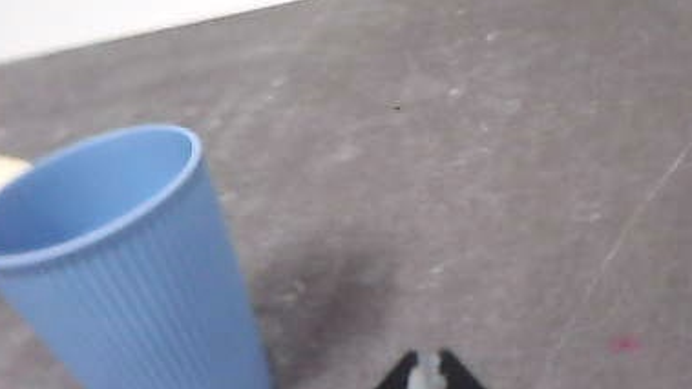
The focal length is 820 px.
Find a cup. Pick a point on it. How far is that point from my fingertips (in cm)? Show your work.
Where the fingertips would meet: pixel (428, 371), depth ≈ 13.4 cm
Cup: pixel (132, 289), depth ≈ 26.1 cm
Forward = object depth - fingertip depth = 26.1 - 13.4 = 12.7 cm
Right of the fingertips ≈ -9.4 cm
Down from the fingertips ≈ -0.2 cm
Total distance = sqrt(forward^2 + right^2 + down^2) = sqrt(12.7^2 + (-9.4)^2 + (-0.2)^2) = 15.8 cm
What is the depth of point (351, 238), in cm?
40.5
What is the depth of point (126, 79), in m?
0.711
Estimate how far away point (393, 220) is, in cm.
40.8
